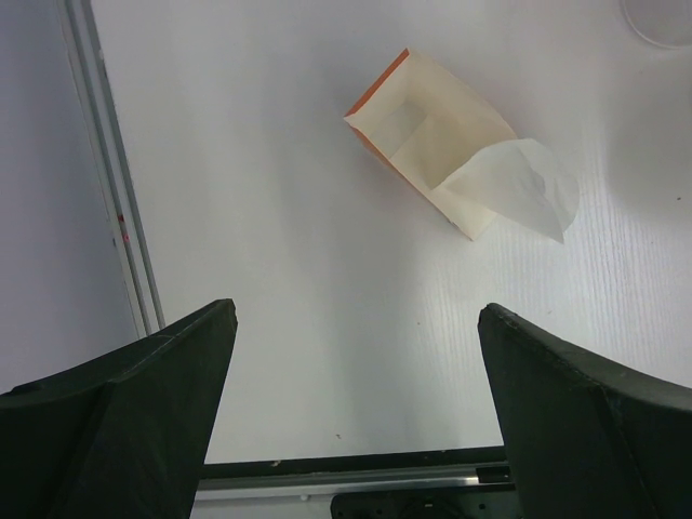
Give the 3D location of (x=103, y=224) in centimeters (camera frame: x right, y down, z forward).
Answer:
(-27.3, -3.9, 46.1)

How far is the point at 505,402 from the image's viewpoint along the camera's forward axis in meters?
0.12

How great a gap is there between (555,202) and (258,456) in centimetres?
37.0

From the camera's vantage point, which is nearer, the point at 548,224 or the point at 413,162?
the point at 548,224

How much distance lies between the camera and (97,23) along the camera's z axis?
1.274 feet

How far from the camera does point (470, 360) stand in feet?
1.28

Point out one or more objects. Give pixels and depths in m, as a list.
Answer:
- white paper coffee filter [519,186]: 0.280 m

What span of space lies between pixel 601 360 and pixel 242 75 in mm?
373

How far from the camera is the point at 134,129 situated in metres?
0.40

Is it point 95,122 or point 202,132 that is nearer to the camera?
point 202,132

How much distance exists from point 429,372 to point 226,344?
289mm

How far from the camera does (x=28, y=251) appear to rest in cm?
37.3

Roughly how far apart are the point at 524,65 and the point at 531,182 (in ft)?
0.44

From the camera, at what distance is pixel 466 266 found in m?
0.38

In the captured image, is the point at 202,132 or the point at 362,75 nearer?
the point at 362,75

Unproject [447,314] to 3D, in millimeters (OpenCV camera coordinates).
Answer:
(87, 49, 385)

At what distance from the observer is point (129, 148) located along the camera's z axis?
15.88 inches

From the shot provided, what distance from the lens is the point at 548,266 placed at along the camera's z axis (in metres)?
0.36
